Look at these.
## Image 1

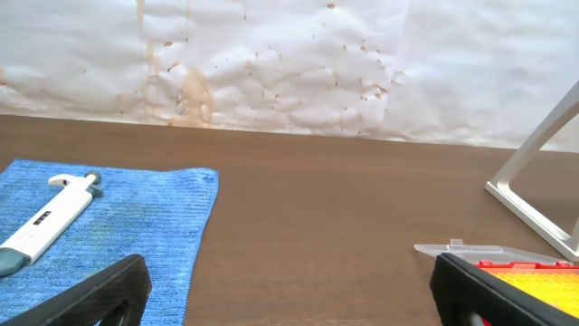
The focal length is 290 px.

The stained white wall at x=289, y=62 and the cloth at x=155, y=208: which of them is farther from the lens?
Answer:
the stained white wall
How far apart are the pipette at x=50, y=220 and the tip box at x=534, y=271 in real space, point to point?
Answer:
47.6 centimetres
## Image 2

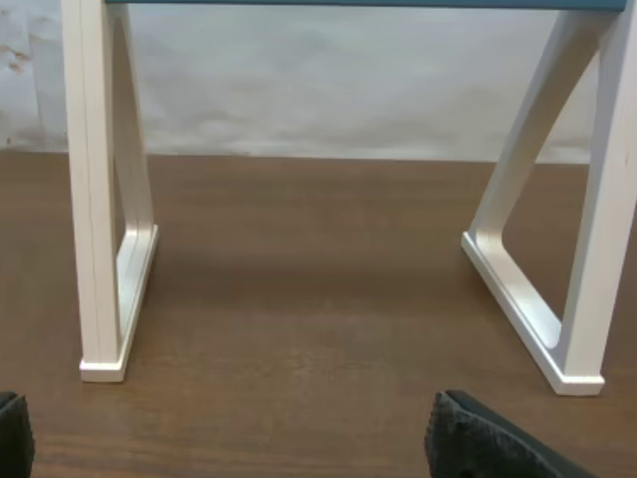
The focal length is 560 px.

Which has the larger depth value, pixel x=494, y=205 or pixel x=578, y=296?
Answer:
pixel x=494, y=205
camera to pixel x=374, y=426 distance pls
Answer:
31.8 centimetres
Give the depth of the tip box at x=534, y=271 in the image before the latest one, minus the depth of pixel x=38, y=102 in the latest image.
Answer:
-30.4 centimetres
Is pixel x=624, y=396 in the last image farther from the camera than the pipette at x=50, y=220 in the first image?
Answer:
yes
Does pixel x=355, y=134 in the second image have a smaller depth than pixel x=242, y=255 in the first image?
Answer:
no
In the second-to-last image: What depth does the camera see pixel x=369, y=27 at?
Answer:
54.8 centimetres
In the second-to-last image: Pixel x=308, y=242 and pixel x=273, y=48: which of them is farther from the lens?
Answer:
pixel x=273, y=48
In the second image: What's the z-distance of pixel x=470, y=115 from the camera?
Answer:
63.3 centimetres
